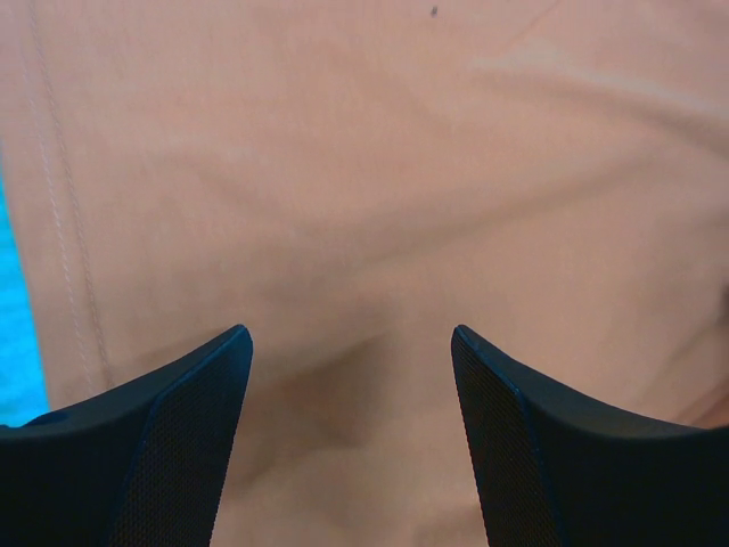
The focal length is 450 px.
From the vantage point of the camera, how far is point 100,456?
68 millimetres

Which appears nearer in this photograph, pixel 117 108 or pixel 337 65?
pixel 117 108

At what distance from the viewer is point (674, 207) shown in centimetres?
21.6

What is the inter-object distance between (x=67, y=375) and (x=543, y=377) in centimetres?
14.9

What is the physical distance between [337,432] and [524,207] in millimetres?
123

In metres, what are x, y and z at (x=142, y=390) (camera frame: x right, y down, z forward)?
(-0.046, 0.023, 0.090)

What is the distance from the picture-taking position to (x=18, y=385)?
0.475ft

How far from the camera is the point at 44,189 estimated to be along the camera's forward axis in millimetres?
149

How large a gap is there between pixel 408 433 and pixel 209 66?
16.0 cm

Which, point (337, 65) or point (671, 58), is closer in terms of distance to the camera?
point (337, 65)

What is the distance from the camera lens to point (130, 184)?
0.16 meters

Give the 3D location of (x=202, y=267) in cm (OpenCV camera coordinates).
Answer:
(-6.0, -0.4, 16.1)

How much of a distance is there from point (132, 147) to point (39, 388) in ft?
0.29

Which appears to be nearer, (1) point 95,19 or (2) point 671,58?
(1) point 95,19

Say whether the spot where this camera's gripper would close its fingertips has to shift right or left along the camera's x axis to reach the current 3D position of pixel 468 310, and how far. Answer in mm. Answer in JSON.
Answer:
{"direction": "right", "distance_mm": 48}

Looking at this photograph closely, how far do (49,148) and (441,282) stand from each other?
150mm

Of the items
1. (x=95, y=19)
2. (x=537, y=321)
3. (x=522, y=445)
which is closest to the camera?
(x=522, y=445)

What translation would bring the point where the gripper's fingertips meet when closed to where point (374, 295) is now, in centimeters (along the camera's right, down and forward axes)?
(0.9, -1.2, 2.7)

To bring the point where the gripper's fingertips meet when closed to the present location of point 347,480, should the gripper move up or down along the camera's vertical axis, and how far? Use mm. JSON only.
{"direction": "down", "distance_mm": 58}

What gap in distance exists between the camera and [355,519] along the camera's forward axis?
170 mm

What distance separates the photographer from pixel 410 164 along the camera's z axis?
18.2cm

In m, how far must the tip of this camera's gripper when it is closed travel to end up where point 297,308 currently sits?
0.03

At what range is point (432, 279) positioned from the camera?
0.18 meters

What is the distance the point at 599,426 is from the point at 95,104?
0.18 m

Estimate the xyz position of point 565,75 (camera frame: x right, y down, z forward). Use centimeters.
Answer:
(9.1, -9.3, 20.3)

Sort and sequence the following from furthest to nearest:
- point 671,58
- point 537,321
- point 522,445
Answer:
point 671,58 → point 537,321 → point 522,445

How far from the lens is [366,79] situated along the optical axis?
0.588 feet
